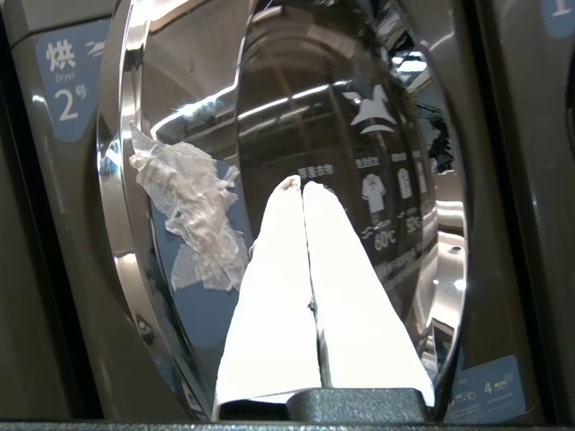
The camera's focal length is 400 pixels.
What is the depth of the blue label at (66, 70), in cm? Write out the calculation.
Physical size ≈ 15.4 cm
Edges: (57, 136), (73, 27)
Size in pixels = sqrt((73 - 57)^2 + (136 - 27)^2) = 110 px
Distance from the camera = focal length * physical size / size in pixels = 400 * 15.4 / 110 = 56.0 cm
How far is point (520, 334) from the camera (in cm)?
58.7
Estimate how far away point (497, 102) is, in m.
0.594
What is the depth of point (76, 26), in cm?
54.9
